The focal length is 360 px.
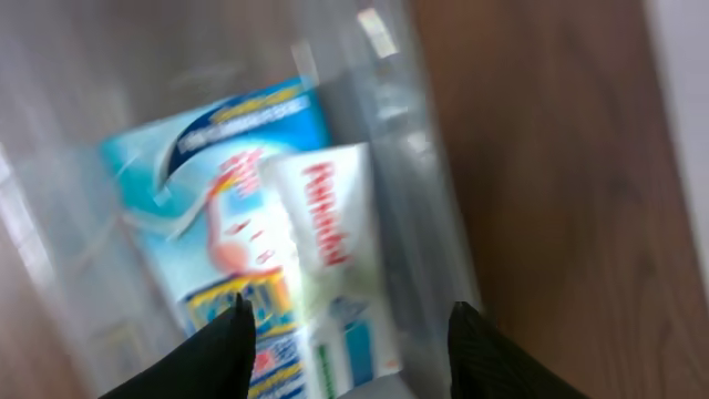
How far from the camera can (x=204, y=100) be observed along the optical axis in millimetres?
201

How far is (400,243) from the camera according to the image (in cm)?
25.1

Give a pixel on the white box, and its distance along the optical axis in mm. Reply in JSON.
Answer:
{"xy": [331, 255], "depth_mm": 178}

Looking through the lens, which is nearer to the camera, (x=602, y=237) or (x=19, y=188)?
(x=19, y=188)

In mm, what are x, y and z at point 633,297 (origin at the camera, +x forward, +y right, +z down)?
(340, 270, 95)

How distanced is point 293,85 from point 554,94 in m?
0.222

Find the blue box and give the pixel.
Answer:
(211, 222)

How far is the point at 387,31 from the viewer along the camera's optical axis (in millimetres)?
235

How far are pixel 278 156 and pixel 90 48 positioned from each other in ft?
0.377

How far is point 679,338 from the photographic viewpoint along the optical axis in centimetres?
37.0

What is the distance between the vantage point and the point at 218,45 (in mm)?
201

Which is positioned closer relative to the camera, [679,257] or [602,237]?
[602,237]

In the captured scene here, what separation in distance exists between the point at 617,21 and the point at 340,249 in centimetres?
31.6

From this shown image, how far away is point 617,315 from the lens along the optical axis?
0.335 m

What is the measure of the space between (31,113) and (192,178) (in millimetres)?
93

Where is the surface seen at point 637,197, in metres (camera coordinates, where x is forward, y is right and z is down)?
(0.330, 0.266, 0.000)

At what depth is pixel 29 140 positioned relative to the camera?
17.6 cm

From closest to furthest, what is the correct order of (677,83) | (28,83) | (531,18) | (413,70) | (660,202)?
(28,83) < (413,70) < (531,18) < (677,83) < (660,202)

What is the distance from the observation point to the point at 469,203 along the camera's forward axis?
0.877 ft
